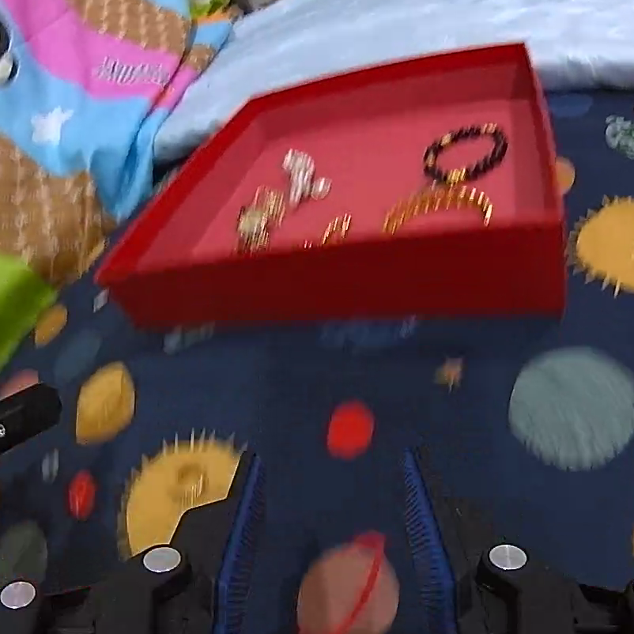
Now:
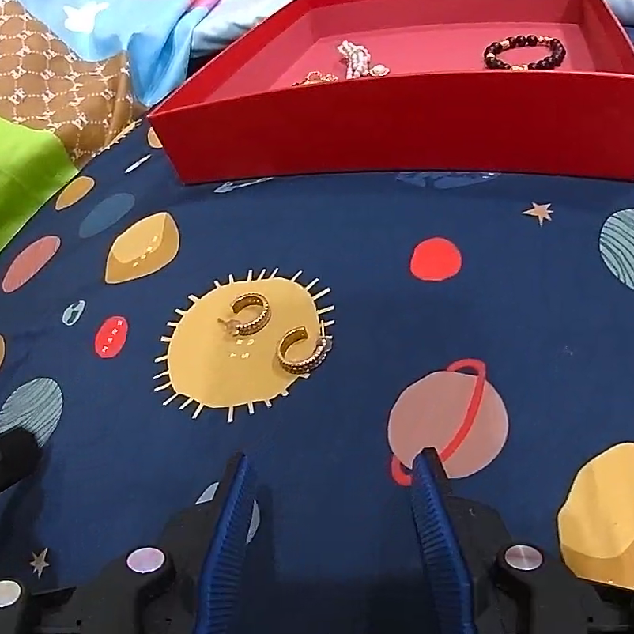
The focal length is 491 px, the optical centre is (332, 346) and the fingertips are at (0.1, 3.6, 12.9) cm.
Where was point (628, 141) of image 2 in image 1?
[547, 283]
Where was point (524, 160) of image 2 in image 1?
[444, 306]
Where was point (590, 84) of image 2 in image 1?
[502, 237]
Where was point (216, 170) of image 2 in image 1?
[165, 319]
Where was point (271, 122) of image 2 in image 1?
[207, 283]
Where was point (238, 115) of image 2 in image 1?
[171, 281]
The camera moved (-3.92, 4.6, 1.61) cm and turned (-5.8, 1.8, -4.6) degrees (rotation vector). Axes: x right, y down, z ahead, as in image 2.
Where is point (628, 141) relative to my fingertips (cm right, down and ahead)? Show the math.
In image 1: (547, 283)
Lens distortion: too large to triangulate
Estimated depth: about 15.8 cm
Right of the camera: about 11.9 cm
Down from the camera: about -8.2 cm
Offset = (right, down, depth) - fingertips = (11.9, -8.2, 15.8) - (0.1, 3.6, 12.9) = (11.8, -11.8, 2.9) cm
Would the fingertips close on that exact spot? no
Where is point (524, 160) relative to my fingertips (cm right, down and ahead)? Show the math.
In image 1: (444, 306)
Lens distortion: too large to triangulate
Estimated depth: about 18.5 cm
Right of the camera: about 8.1 cm
Down from the camera: about -7.8 cm
Offset = (right, down, depth) - fingertips = (8.1, -7.8, 18.5) - (0.1, 3.6, 12.9) = (8.0, -11.4, 5.6) cm
Would the fingertips close on that exact spot? no
